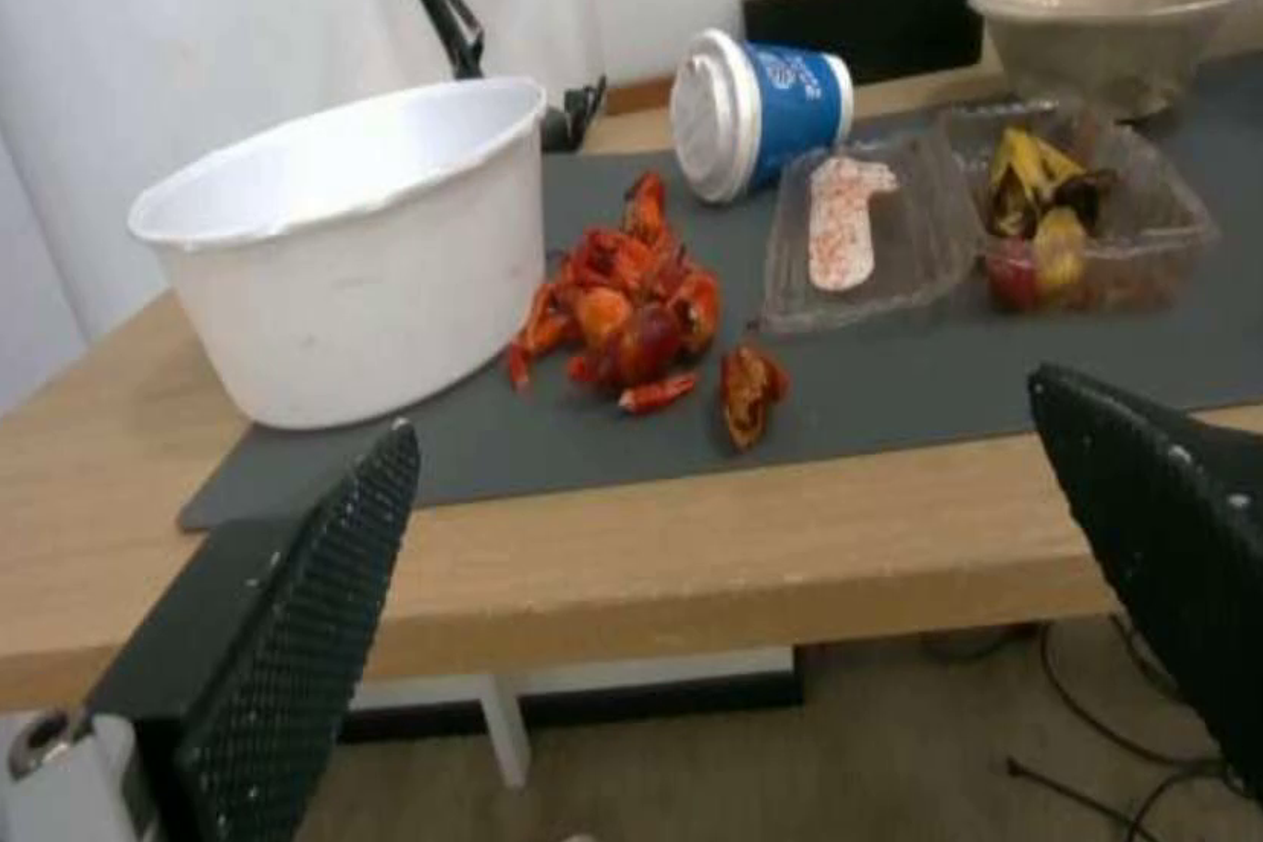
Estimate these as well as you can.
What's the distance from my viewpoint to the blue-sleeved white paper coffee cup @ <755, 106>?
approx. 48.4 cm
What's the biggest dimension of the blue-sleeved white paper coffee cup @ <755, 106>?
approx. 11.9 cm
